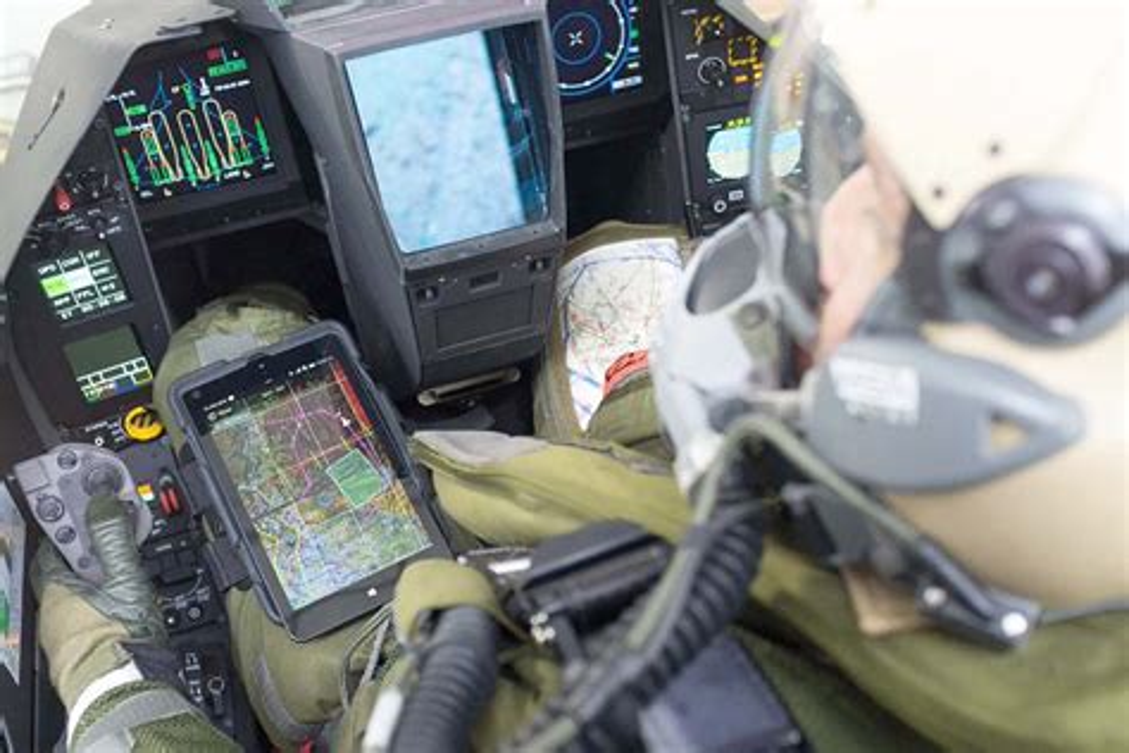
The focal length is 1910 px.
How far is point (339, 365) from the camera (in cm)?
140.8
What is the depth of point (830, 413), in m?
0.916
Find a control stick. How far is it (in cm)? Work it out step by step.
Location: (75, 496)
Endpoints: (48, 453), (103, 577)
Size in pixels = sqrt((103 - 48)^2 + (577 - 453)^2) = 136 px
Physical size: about 9.8 cm
Distance = focal length * physical size / size in pixels = 1910 * 9.8 / 136 = 137.6 cm
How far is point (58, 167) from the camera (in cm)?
136.4
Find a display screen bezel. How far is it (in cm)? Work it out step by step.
Location: (234, 508)
Endpoints: (253, 356), (358, 615)
Size in pixels = sqrt((358 - 253)^2 + (615 - 356)^2) = 279 px
Physical size: about 20.1 cm
Distance = focal length * physical size / size in pixels = 1910 * 20.1 / 279 = 137.6 cm
